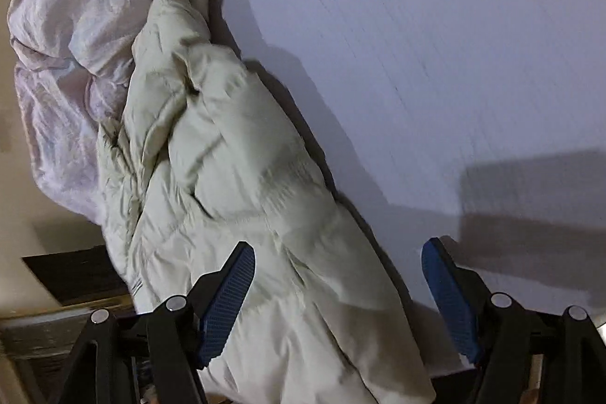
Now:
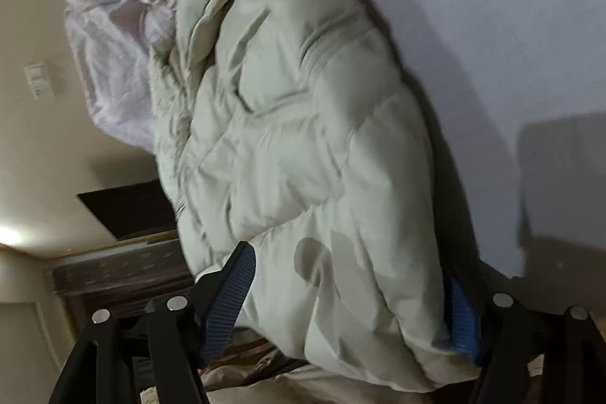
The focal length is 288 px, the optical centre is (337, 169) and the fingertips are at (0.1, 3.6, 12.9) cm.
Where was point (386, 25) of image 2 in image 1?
[320, 156]
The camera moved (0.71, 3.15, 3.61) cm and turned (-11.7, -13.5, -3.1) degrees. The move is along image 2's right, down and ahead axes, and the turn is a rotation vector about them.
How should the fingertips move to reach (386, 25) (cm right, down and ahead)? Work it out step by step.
Match in image 1: (320, 156)
Lens distortion: too large to triangulate
Estimated depth ≈ 13.6 cm
Right of the camera ≈ 2.5 cm
Down from the camera ≈ -7.5 cm
Offset = (right, down, depth) − fingertips = (2.5, -7.5, 13.6) − (0.1, 3.6, 12.9) = (2.4, -11.1, 0.7) cm
Would the fingertips close on that exact spot? no
